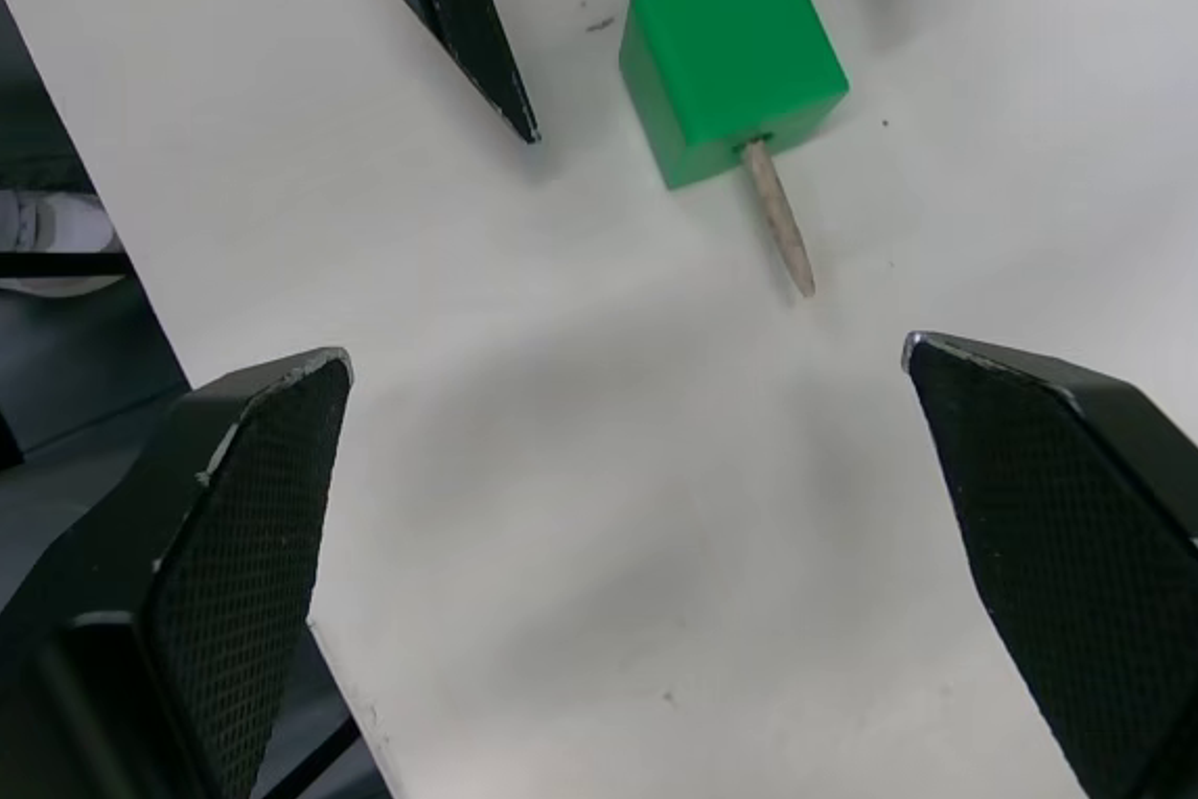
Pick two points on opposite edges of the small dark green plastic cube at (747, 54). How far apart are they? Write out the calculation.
Actual span ≈ 3.5 cm
Endpoints: (634, 100), (821, 25)
Apparent span = √((821 − 634)² + (100 − 25)²) = 201 px
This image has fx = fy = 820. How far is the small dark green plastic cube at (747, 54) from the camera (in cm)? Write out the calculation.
Depth = focal length × actual span ÷ apparent span = 820 × 3.5 ÷ 201 = 14.3 cm
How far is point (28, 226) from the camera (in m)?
0.782
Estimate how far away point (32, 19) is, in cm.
16.3
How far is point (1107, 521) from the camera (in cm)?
6.7
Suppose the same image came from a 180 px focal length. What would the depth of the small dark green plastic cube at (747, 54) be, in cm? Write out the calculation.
Depth = focal length × actual span ÷ apparent span = 180 × 3.5 ÷ 201 = 3.1 cm
